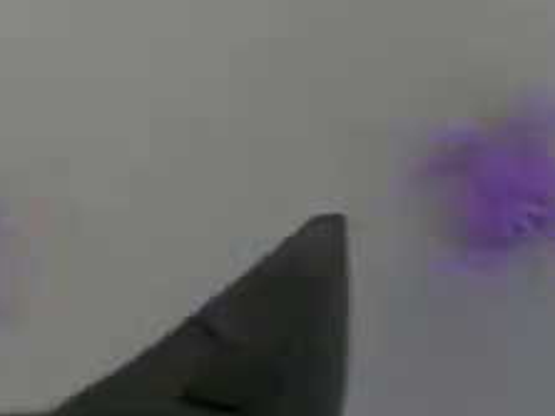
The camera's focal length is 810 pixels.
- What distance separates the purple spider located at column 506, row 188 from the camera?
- About 0.135 meters
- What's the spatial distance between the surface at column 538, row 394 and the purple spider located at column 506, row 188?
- About 0.036 meters
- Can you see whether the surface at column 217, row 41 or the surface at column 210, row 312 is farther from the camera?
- The surface at column 217, row 41
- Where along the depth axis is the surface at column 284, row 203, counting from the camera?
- About 0.140 meters
